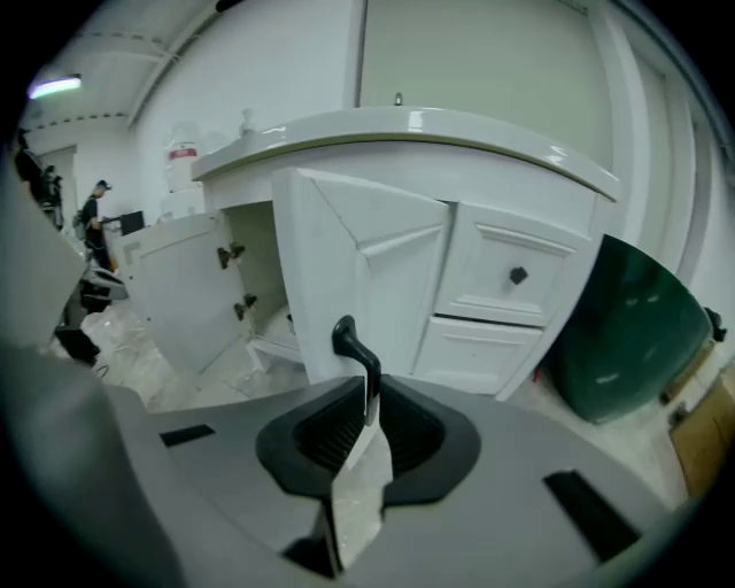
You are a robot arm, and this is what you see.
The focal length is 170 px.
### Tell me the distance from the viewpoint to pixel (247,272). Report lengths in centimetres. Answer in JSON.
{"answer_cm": 53.0}

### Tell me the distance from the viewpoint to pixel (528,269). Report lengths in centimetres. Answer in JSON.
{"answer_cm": 27.5}

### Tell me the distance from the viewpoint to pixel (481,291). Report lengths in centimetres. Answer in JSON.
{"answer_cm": 32.7}

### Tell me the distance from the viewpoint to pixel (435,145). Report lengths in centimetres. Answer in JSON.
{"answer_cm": 21.1}

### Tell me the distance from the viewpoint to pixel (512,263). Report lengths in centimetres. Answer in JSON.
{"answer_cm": 27.8}

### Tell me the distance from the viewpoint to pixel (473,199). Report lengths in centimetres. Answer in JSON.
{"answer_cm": 23.8}

